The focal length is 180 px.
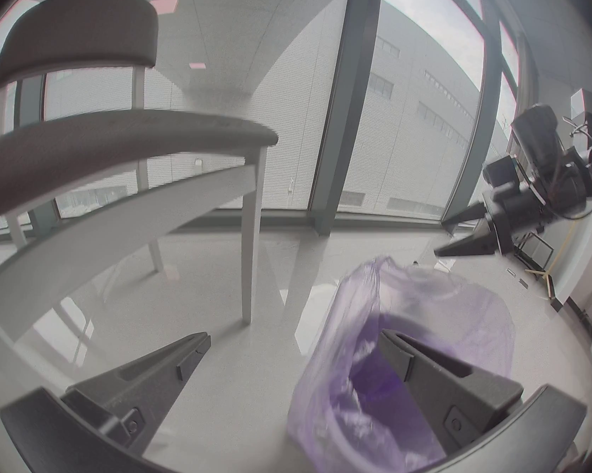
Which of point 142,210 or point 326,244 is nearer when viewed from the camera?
point 142,210

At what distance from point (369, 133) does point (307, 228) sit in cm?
61.4

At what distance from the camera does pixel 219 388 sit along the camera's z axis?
289mm

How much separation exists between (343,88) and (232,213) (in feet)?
2.480

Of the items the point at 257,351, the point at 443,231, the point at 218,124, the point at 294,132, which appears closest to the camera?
the point at 218,124

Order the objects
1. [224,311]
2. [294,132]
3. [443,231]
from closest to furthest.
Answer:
[224,311] < [294,132] < [443,231]

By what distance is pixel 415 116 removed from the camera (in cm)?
86.5

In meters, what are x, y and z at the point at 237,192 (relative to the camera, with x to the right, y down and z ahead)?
(-0.078, -0.060, 0.235)

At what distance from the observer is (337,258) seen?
0.783 m

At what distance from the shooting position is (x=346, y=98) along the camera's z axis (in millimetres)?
643

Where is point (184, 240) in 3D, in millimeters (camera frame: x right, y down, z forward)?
(-467, 15, 688)

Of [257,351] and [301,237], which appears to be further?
[301,237]

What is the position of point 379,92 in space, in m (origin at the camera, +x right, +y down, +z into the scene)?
(0.432, -0.743, 0.750)

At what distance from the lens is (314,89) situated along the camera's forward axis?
69.4 cm

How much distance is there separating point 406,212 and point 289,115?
107.7 cm

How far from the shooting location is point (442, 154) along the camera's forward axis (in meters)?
1.070

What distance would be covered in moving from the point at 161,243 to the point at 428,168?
1.660 metres

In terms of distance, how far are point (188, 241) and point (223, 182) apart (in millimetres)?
622

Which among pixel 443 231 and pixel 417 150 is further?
pixel 443 231

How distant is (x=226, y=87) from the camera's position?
0.588 meters

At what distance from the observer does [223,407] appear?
257 millimetres

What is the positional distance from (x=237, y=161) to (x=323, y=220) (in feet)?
1.643

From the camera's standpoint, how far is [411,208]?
1.255m
